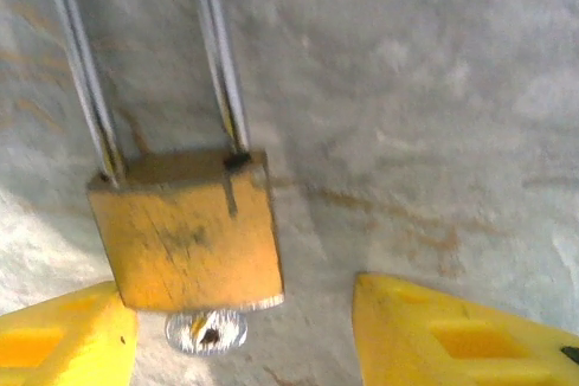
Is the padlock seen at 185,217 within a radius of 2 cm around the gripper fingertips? nope
